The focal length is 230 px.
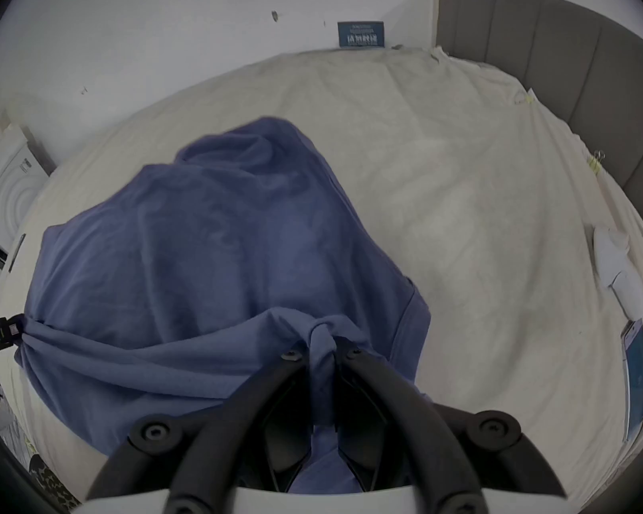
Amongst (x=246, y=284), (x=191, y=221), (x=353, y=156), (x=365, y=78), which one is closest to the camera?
(x=246, y=284)

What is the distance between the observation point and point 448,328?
0.421 ft

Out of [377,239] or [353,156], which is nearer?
[377,239]

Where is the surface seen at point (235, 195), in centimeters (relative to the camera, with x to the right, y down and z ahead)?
(-7.7, -5.3, 18.7)

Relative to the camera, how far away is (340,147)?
221mm

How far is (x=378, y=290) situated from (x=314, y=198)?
0.292 ft

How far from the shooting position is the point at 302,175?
0.191 m

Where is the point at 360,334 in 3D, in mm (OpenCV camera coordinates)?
(22, 45, 125)

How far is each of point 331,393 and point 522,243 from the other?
18.6cm

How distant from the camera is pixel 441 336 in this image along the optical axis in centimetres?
12.7

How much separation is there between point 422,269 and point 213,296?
0.153 meters

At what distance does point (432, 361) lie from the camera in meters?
0.121

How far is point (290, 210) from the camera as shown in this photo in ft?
0.583

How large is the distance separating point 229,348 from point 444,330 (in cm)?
13.9

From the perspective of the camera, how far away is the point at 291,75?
38.5 cm

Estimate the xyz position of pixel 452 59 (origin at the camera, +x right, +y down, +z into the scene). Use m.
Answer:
(0.348, -0.520, 0.376)

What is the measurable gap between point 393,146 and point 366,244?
0.435 feet

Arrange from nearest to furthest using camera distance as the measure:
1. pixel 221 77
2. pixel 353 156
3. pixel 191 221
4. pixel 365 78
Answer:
pixel 191 221, pixel 353 156, pixel 365 78, pixel 221 77

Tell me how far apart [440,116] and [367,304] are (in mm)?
268

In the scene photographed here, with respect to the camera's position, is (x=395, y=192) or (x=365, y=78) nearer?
(x=395, y=192)

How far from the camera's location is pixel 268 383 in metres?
0.069

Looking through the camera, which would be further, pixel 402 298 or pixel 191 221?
pixel 191 221

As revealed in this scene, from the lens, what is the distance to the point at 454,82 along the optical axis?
0.964ft
